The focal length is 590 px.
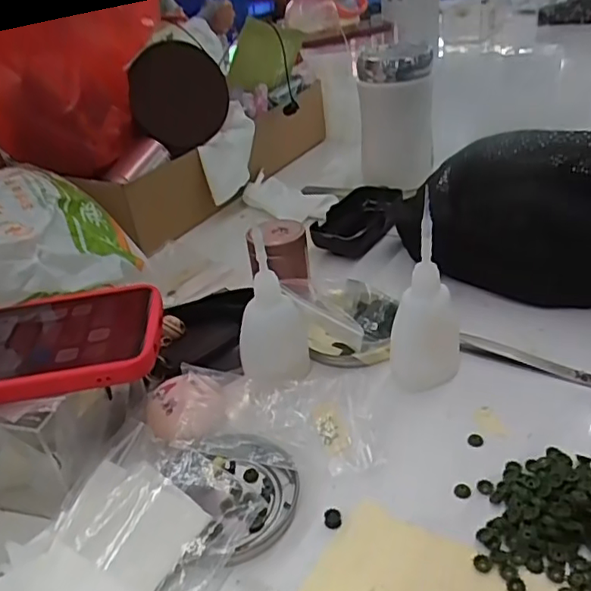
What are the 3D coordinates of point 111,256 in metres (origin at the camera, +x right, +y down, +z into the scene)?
(-0.130, -0.028, 0.420)

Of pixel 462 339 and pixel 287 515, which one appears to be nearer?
pixel 287 515

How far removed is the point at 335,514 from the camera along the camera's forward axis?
298 millimetres

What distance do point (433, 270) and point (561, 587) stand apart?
17.1 centimetres

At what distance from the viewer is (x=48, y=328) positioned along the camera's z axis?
0.33 meters

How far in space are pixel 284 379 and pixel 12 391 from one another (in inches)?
6.27

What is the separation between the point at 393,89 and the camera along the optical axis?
58.1 cm

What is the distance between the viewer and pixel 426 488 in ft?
1.01

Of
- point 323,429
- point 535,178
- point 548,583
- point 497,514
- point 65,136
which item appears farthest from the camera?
point 65,136

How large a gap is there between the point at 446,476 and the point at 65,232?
29.4cm

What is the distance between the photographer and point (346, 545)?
29.0 centimetres

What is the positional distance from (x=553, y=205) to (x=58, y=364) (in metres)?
0.34

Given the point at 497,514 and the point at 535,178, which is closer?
the point at 497,514

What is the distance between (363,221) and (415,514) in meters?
0.33

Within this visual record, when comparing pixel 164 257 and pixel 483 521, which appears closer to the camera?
pixel 483 521

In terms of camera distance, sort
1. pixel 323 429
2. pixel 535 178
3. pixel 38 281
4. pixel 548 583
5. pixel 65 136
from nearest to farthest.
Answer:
pixel 548 583, pixel 323 429, pixel 38 281, pixel 535 178, pixel 65 136

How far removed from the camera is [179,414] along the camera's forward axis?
1.145 feet

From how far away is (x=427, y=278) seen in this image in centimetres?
35.1

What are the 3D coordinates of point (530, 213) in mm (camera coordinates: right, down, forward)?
(171, -60, 433)

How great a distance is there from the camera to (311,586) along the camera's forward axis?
27.3 centimetres

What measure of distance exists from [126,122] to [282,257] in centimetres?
23.0

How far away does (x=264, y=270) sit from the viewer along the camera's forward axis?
355 mm

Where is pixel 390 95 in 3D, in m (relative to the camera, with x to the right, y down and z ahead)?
(0.094, -0.198, 0.588)
